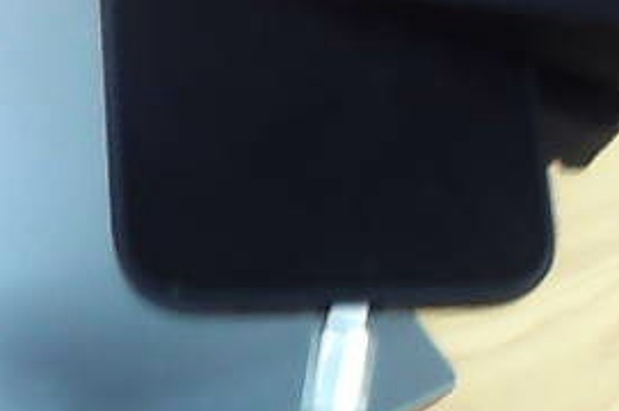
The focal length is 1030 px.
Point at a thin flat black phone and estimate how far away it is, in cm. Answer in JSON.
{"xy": [311, 42], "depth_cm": 18.9}
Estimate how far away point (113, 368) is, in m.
0.24
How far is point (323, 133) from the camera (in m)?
0.19
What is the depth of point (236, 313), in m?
0.18
